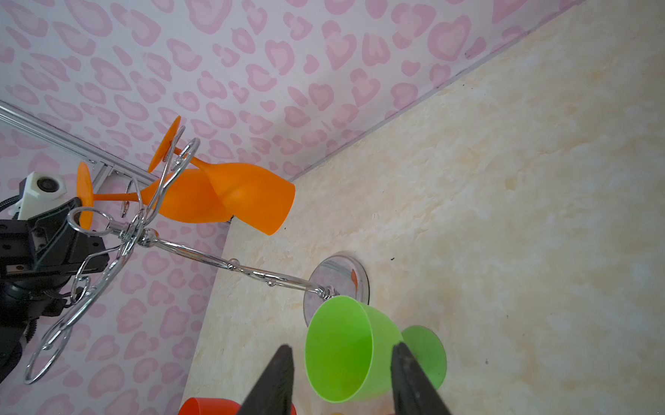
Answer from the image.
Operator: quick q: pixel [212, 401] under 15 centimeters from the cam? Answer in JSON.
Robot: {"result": false}
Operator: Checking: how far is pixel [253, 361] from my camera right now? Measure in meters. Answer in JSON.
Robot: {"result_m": 0.547}
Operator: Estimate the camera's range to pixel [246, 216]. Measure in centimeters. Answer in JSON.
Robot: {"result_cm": 35.6}
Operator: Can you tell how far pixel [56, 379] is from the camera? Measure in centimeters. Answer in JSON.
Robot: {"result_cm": 60.1}
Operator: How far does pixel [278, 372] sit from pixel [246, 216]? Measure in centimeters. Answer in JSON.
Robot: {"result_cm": 29.9}
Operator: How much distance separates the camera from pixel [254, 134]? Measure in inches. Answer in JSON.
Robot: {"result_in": 26.9}
